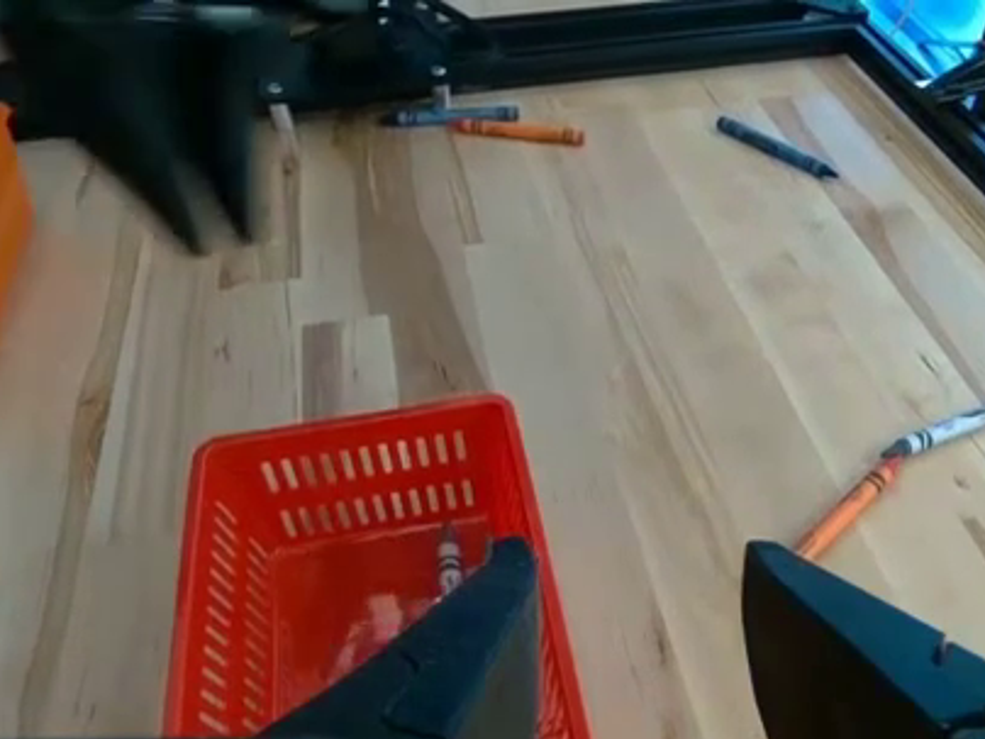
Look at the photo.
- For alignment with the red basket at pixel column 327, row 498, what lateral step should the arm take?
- 10.7 centimetres to the left
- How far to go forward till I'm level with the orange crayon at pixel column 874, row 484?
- 20.9 centimetres
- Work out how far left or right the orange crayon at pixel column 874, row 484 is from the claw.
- 11.3 centimetres to the right
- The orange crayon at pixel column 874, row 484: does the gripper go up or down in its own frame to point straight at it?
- down
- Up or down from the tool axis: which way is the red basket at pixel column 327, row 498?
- down
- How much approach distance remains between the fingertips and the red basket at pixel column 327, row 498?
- 17.8 centimetres
